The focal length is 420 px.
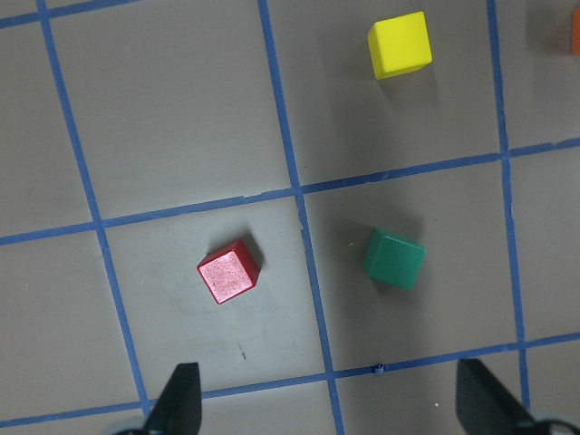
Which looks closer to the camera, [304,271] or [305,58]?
[305,58]

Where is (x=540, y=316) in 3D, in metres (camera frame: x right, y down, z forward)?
(0.304, 0.123, 0.515)

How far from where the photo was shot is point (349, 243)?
0.505 m

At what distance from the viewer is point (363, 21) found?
1.501 feet

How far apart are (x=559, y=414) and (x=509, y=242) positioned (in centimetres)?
24.5

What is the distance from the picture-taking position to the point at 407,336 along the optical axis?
20.66 inches

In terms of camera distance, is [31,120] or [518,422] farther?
[31,120]

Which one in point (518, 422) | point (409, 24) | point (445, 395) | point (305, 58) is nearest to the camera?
point (518, 422)

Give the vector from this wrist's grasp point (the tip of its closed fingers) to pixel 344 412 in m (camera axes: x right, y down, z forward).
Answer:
(0.055, 0.198, 0.386)

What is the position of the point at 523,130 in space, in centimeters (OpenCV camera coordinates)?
(26.0, -9.8, 47.4)

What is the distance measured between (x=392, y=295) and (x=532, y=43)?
325mm

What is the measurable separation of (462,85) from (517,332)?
30.7 cm

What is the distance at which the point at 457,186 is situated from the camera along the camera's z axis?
48.8 centimetres

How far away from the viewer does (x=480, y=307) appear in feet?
1.688

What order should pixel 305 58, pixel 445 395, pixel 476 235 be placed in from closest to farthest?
pixel 305 58
pixel 476 235
pixel 445 395

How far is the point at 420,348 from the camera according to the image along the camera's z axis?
1.730ft

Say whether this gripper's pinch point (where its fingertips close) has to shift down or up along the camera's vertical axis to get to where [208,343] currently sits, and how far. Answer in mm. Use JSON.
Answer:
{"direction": "down", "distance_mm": 103}

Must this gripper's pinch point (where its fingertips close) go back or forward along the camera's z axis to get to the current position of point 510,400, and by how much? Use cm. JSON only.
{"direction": "back", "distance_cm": 4.4}

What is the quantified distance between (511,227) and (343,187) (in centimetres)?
20.5

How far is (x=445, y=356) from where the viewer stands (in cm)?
52.8

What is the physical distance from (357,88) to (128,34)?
263 millimetres

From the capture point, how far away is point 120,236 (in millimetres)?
511

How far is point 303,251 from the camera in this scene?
20.04 inches

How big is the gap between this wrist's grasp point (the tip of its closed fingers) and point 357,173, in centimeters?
35.1

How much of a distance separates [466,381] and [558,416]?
52.8 cm

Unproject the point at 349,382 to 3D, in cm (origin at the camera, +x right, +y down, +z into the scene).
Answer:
(7.1, 21.4, 53.9)

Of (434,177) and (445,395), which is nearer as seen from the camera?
(434,177)
